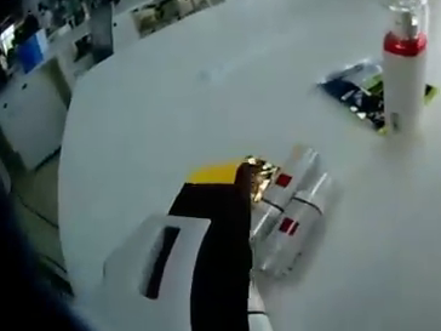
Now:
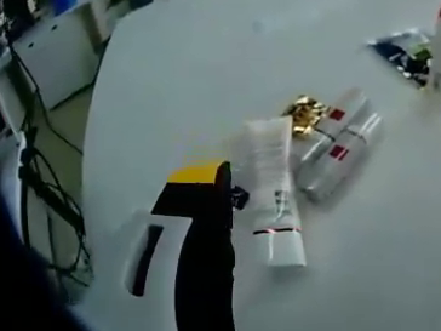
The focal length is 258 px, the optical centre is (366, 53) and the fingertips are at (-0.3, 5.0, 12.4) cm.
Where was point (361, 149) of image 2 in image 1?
[314, 218]
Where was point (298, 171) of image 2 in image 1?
[254, 245]
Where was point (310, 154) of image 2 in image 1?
[259, 229]
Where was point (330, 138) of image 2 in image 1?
[278, 209]
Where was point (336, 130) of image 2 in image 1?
[283, 199]
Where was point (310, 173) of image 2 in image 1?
[263, 251]
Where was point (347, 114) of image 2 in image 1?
[294, 179]
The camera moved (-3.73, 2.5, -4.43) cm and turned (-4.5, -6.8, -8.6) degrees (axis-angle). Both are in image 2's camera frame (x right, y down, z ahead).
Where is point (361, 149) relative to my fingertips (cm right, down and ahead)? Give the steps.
In image 1: (314, 218)
Lens distortion: too large to triangulate
Estimated depth ~ 25.4 cm
Right of the camera ~ -0.5 cm
Down from the camera ~ 9.9 cm
From the fingertips = (right, down, depth) - fingertips = (-0.5, 9.9, 25.4) - (-0.3, 5.0, 12.4) = (-0.2, 4.9, 13.0) cm
Between the fingers? no
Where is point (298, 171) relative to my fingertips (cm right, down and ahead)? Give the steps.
In image 1: (254, 245)
Lens distortion: too large to triangulate
Estimated depth ~ 22.8 cm
Right of the camera ~ -6.7 cm
Down from the camera ~ 11.6 cm
From the fingertips = (right, down, depth) - fingertips = (-6.7, 11.6, 22.8) - (-0.3, 5.0, 12.4) = (-6.4, 6.6, 10.4) cm
Between the fingers? no
